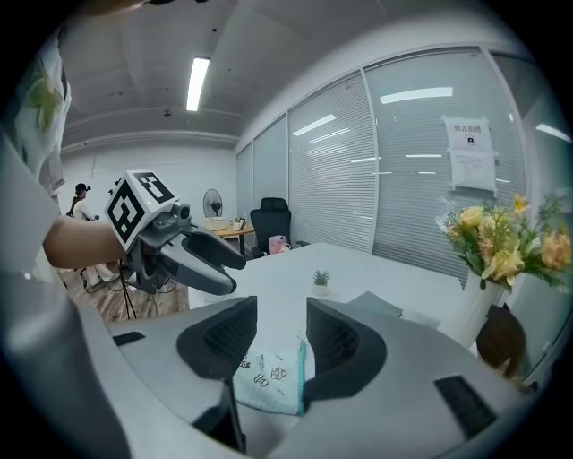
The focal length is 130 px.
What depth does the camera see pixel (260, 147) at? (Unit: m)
2.090 metres

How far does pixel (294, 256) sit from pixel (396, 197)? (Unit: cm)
85.1 centimetres

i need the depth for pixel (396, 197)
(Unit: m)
0.806 metres

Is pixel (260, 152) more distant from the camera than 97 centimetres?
yes

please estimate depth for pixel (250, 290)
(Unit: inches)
18.4 inches

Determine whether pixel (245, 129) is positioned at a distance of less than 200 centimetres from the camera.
no

